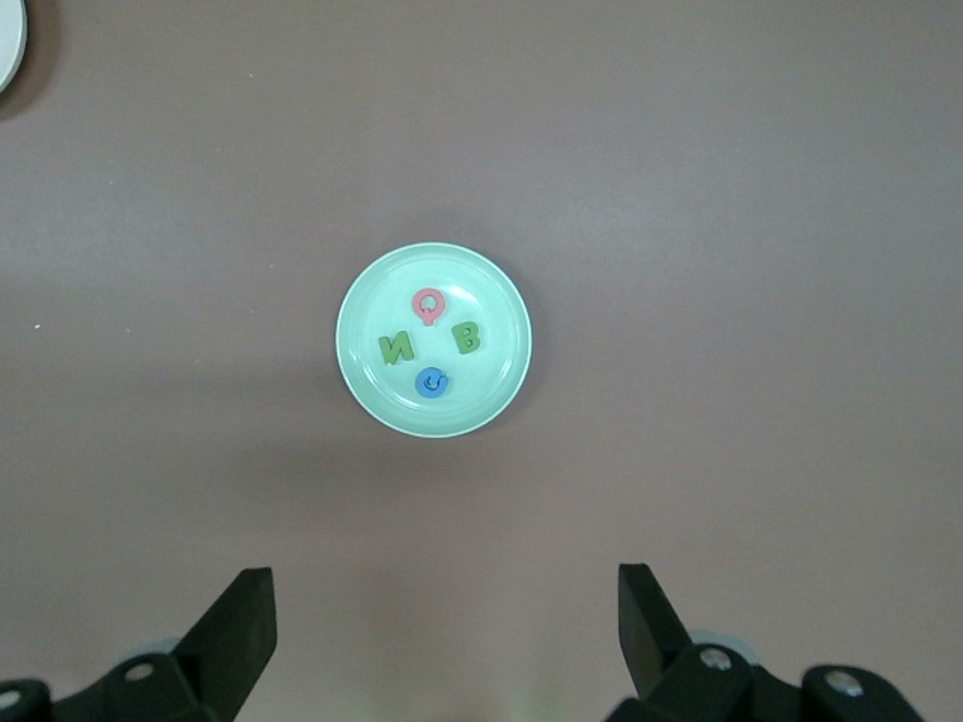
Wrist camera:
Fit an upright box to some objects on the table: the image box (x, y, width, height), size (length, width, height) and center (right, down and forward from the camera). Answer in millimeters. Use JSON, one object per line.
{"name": "turquoise plate", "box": [336, 242, 195, 196], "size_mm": [193, 192, 21], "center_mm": [-48, -21, 604]}

